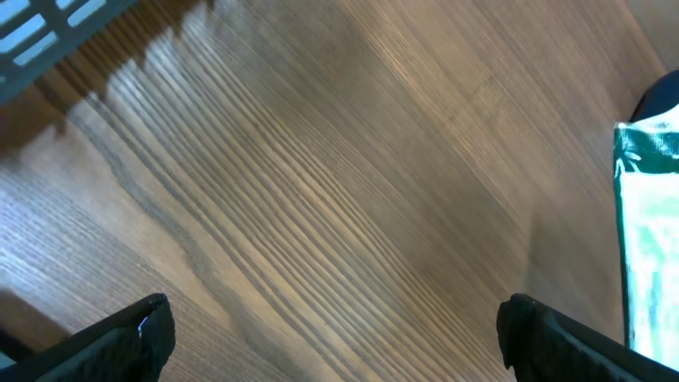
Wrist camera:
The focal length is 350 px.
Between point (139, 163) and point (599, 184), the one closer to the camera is point (139, 163).
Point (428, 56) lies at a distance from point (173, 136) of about 25.6 centimetres.
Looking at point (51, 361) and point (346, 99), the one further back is point (346, 99).
